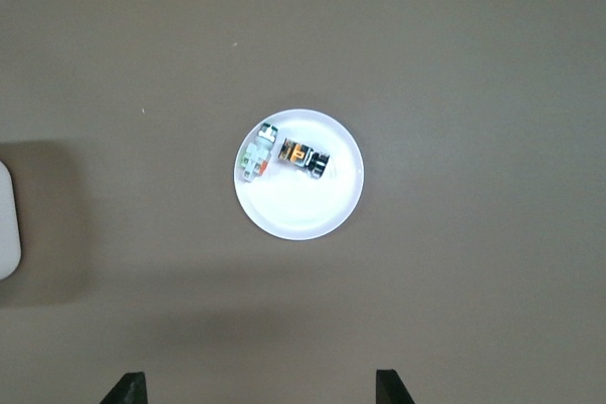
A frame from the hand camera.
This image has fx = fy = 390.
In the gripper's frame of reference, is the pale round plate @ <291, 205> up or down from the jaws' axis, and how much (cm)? 5.8 cm up
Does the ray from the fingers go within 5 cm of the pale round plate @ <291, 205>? nope
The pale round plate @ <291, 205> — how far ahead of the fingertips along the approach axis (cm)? 41.5 cm
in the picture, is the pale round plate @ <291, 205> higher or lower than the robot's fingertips higher
